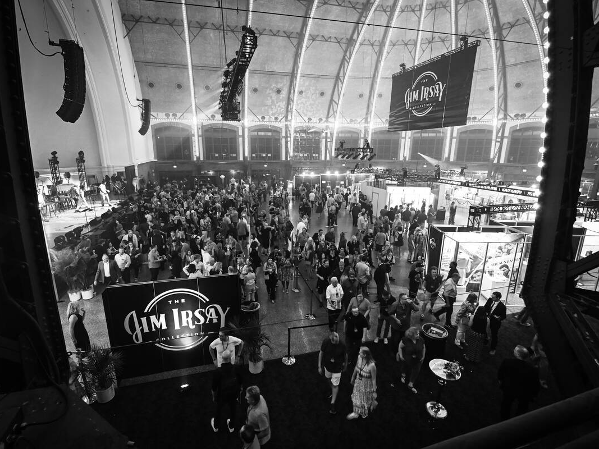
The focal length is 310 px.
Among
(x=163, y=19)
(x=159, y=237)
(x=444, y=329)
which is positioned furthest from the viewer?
(x=163, y=19)

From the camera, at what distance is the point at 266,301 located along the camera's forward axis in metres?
8.33

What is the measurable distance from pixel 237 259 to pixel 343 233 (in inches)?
132

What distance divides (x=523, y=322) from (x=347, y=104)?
28606 mm

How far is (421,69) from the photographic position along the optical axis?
1105cm

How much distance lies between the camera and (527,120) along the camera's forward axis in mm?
24801

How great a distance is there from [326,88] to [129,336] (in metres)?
29.7

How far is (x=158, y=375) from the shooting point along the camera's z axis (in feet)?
18.8

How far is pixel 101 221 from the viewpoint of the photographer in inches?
470

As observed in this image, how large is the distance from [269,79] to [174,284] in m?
26.8

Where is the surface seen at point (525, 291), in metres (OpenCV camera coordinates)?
(1.99, 0.59, 2.74)

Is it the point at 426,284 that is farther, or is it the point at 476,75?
the point at 476,75

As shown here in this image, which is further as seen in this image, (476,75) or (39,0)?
(476,75)

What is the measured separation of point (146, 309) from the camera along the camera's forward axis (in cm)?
548

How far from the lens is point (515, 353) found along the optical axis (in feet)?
14.2

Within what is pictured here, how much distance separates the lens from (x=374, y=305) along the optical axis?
8.15 metres

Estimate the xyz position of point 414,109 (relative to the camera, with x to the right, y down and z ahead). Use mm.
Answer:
(4254, -4246, 11493)

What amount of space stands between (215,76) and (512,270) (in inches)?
1049

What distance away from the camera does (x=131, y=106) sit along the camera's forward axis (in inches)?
816

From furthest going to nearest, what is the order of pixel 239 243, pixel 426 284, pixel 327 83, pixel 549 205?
pixel 327 83 > pixel 239 243 > pixel 426 284 > pixel 549 205

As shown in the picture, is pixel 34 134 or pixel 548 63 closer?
pixel 548 63

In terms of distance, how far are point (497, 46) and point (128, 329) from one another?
30.0m

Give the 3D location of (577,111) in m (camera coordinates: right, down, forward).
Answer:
(2.02, -0.82, 2.26)
